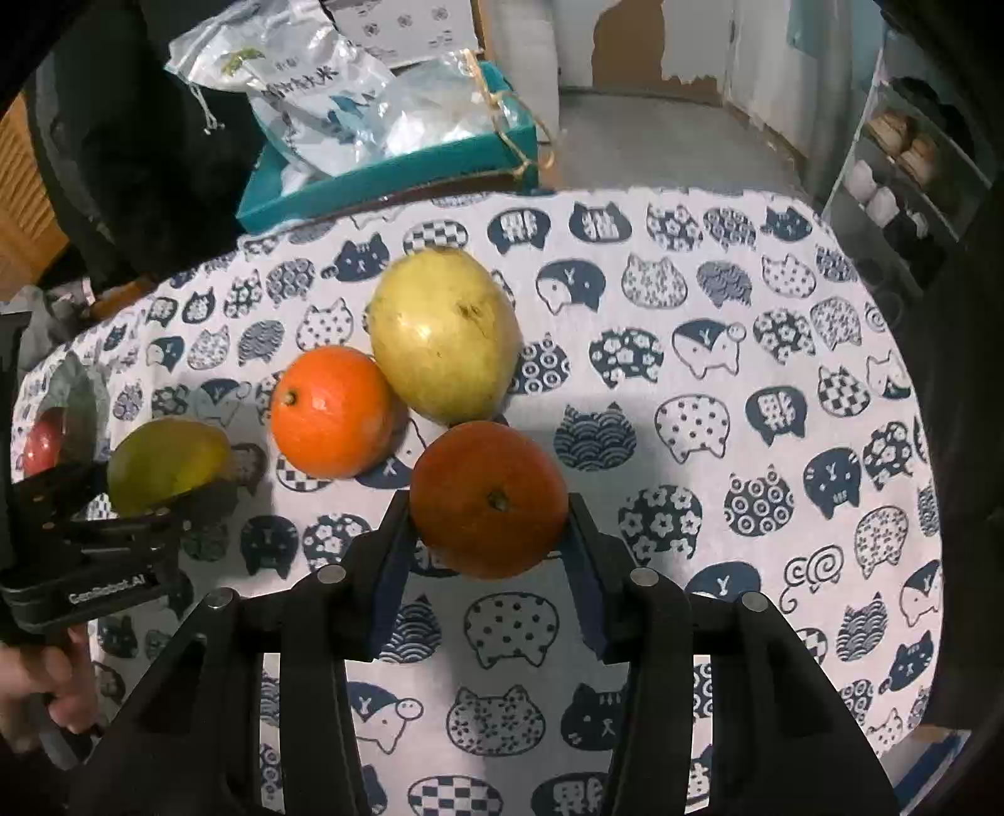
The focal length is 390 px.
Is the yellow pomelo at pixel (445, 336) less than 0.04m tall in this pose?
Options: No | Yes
No
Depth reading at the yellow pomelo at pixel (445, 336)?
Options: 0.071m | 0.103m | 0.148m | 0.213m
0.148m
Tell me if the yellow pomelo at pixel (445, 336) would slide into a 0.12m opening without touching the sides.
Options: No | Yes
Yes
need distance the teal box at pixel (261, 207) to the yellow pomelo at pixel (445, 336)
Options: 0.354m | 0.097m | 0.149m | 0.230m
0.354m
